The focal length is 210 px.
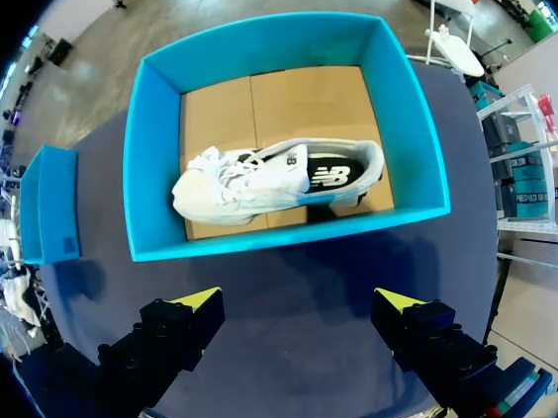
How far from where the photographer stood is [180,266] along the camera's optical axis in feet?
1.116

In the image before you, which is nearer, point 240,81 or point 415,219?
point 415,219

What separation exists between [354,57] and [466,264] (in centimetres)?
47.5

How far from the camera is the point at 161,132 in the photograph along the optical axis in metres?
0.286

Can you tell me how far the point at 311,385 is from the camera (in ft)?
1.033

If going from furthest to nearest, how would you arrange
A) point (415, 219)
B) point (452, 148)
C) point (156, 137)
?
point (452, 148) > point (156, 137) > point (415, 219)

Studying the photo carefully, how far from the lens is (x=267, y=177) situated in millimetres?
223

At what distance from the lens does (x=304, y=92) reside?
326mm

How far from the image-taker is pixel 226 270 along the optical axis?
1.092 feet

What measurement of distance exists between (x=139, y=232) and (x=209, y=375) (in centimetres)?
35.4

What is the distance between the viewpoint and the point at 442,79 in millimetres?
307

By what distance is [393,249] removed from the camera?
1.018 ft

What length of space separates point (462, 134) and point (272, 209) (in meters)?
0.443

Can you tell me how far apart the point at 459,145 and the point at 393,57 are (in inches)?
10.13

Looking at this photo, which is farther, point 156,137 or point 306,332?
point 306,332

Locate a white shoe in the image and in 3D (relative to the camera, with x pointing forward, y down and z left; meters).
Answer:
[265,181], at (0.223, -0.030, 0.015)

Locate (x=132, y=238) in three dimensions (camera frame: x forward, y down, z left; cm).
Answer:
(20.1, 3.3, 17.5)

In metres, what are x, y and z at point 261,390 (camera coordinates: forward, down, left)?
(0.323, 0.392, 0.050)
